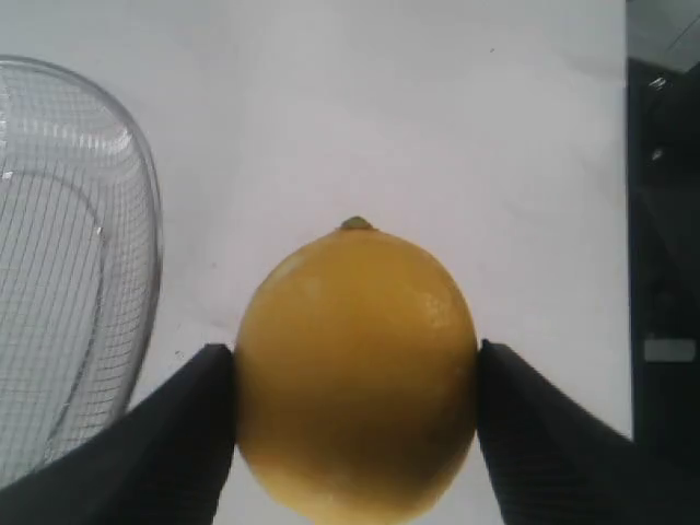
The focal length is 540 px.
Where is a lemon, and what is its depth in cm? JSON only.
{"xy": [356, 345], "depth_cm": 9.8}
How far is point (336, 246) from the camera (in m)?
0.111
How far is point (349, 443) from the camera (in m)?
0.097
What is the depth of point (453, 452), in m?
0.105
